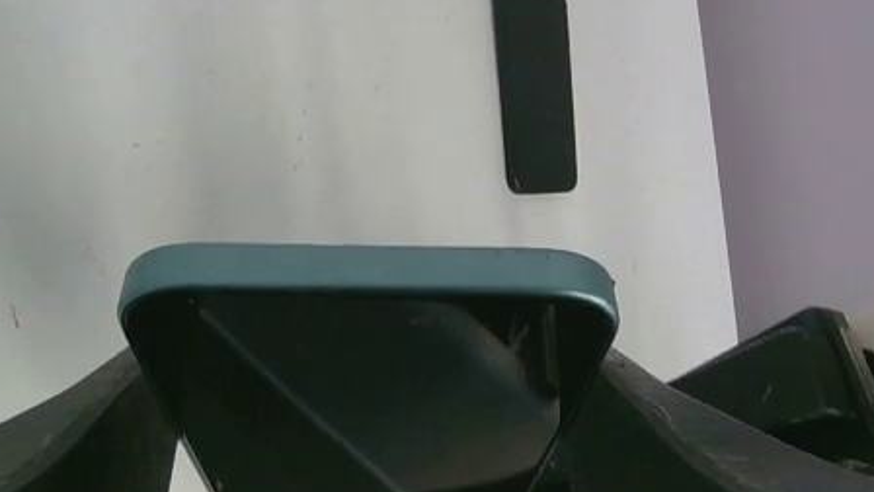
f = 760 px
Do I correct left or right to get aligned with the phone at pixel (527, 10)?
right
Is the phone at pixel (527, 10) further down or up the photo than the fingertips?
up
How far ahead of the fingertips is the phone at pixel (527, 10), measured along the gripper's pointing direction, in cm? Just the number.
37.7
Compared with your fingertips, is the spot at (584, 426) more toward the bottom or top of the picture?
bottom
